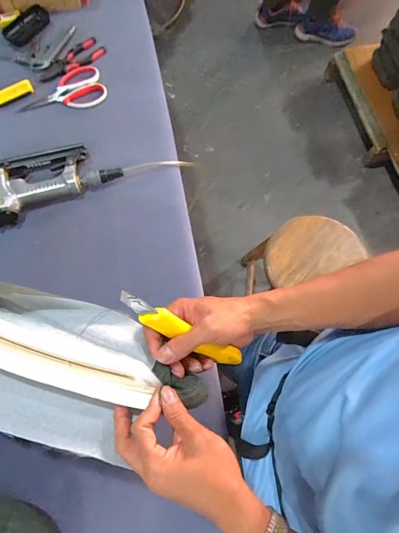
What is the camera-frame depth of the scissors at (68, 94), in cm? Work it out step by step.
Edge pixels: (18, 110), (107, 91)
True size across the view ≈ 19.2 cm
Size in pixels = sqrt((107 - 18)^2 + (110 - 91)^2) = 91 px
Focal length ≈ 330 px
Distance from the camera = focal length * true size / size in pixels = 330 * 19.2 / 91 = 69.6 cm
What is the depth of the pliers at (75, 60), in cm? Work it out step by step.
Edge pixels: (39, 79), (104, 45)
True size across the view ≈ 16.1 cm
Size in pixels = sqrt((104 - 39)^2 + (79 - 45)^2) = 73 px
Distance from the camera = focal length * true size / size in pixels = 330 * 16.1 / 73 = 72.8 cm
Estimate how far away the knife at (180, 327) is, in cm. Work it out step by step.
Edge pixels: (120, 297), (240, 362)
True size across the view ≈ 14.9 cm
Size in pixels = sqrt((240 - 120)^2 + (362 - 297)^2) = 136 px
Distance from the camera = focal length * true size / size in pixels = 330 * 14.9 / 136 = 36.2 cm
